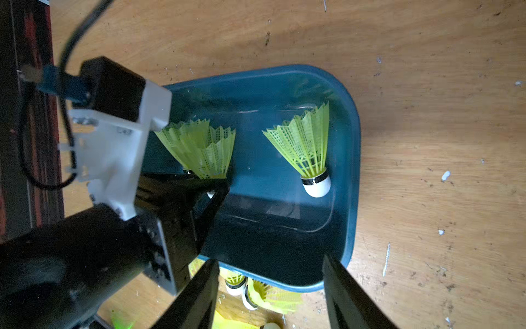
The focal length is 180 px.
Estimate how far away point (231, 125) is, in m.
0.232
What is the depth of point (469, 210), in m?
0.146
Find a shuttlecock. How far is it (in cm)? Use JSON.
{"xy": [298, 138], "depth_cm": 15.3}
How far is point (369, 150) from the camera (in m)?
0.173
